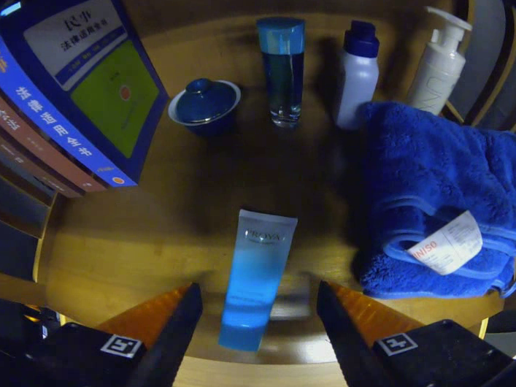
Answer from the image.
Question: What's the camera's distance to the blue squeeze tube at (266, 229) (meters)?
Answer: Looks like 0.195 m.

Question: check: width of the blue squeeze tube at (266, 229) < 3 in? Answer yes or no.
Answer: yes

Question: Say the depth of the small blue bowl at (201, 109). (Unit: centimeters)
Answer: Around 21.9 cm.

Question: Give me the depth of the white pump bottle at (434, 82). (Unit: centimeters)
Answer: The camera is 15.3 cm from the white pump bottle at (434, 82).

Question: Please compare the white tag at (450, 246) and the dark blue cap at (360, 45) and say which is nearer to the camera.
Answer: The white tag, by the look of it.

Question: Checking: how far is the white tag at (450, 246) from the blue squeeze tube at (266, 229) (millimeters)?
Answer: Best guess: 140 mm.

